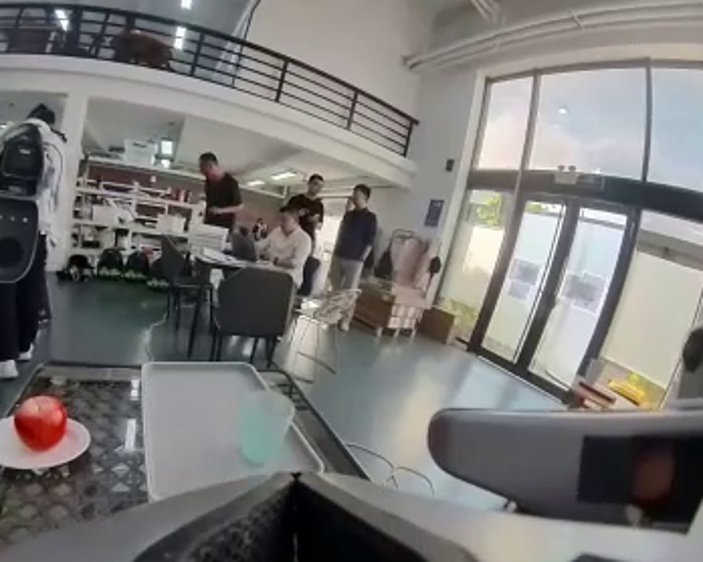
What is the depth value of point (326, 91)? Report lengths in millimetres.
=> approximately 4589 millimetres
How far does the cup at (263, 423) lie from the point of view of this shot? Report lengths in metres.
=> approximately 0.403 metres
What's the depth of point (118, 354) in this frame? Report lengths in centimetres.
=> approximately 164.0 centimetres
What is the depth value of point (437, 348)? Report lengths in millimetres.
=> approximately 4240 millimetres
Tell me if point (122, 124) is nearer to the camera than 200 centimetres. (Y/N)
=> N
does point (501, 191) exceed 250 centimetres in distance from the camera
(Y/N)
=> Y
